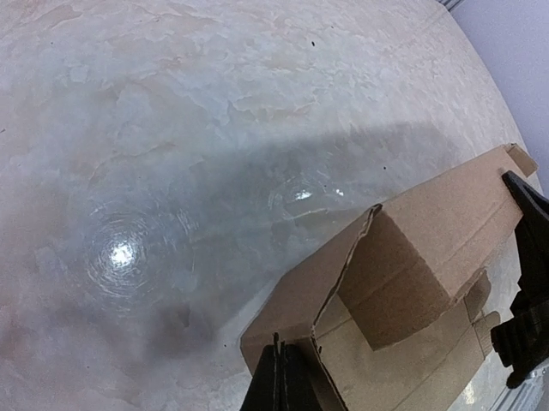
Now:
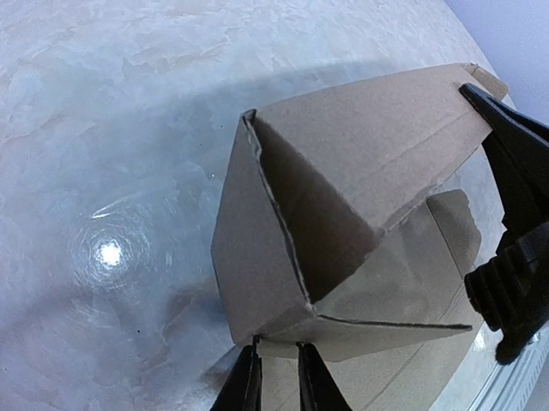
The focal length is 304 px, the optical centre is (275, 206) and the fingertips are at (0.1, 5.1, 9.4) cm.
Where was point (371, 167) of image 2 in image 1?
[449, 254]
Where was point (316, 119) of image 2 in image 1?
[417, 215]
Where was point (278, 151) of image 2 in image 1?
[391, 238]
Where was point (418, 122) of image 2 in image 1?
[475, 214]
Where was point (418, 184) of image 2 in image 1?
[474, 266]
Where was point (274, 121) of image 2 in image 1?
[393, 215]
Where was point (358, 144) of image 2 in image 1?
[442, 236]
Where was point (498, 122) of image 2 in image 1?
[528, 209]
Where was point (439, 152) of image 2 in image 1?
[487, 240]
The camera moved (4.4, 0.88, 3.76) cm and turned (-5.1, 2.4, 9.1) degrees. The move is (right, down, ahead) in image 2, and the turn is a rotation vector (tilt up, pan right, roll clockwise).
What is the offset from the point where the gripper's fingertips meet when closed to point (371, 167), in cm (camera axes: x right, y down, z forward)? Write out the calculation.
Match in image 1: (449, 254)
Lens distortion: too large to triangulate
Depth ≈ 7.7 cm
Right of the camera = (x - centre x) * depth / focal length = (371 - 275) * 7.7 / 304 = 2.4 cm
Down from the camera = (y - centre y) * depth / focal length = (167 - 206) * 7.7 / 304 = -1.0 cm
Offset = (right, down, depth) - fingertips = (2.4, -1.0, 7.7) - (0.1, 5.1, 9.4) = (2.3, -6.1, -1.7) cm
If I closed now, would that point be between the fingertips? no
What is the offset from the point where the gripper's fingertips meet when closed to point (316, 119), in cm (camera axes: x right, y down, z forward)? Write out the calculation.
Match in image 1: (417, 215)
Lens distortion: too large to triangulate
Depth ≈ 8.3 cm
Right of the camera = (x - centre x) * depth / focal length = (316 - 275) * 8.3 / 304 = 1.1 cm
Down from the camera = (y - centre y) * depth / focal length = (119 - 206) * 8.3 / 304 = -2.4 cm
Offset = (right, down, depth) - fingertips = (1.1, -2.4, 8.3) - (0.1, 5.1, 9.4) = (1.0, -7.5, -1.1) cm
If I closed now, would that point be between the fingertips? no
